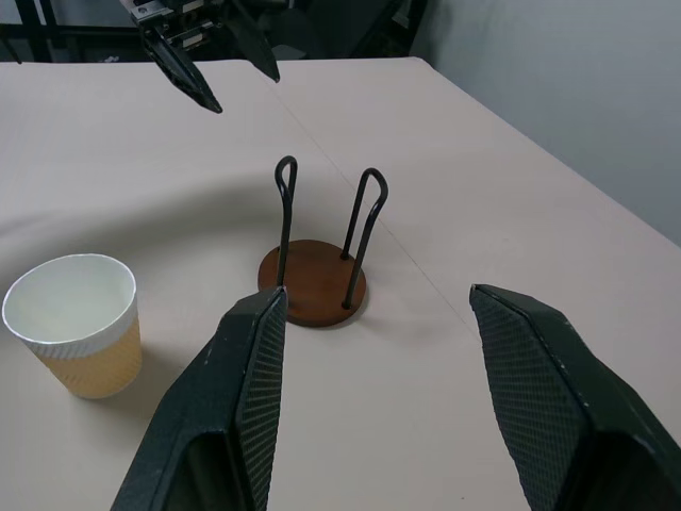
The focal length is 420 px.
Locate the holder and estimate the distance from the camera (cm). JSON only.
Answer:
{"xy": [314, 281], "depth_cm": 38.8}

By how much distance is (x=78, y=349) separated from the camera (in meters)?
0.24

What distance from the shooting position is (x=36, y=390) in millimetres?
288

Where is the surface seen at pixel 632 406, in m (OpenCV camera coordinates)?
(0.044, 0.022, 0.061)

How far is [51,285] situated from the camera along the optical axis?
10.29 inches

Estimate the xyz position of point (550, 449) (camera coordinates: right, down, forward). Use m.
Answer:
(0.035, 0.031, 0.067)

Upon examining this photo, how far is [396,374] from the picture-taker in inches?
13.63

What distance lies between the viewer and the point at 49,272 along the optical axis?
0.26 m

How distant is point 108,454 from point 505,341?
0.28 meters

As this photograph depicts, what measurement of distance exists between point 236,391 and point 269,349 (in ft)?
0.05

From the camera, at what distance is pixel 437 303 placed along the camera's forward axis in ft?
1.34

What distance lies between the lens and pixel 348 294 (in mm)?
366

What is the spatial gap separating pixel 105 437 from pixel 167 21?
29.4 centimetres

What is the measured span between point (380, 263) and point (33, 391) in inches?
11.94

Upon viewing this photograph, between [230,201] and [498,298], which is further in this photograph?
[230,201]

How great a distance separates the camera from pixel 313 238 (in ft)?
1.43

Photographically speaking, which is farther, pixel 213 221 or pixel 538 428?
pixel 213 221

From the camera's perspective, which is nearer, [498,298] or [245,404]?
[245,404]
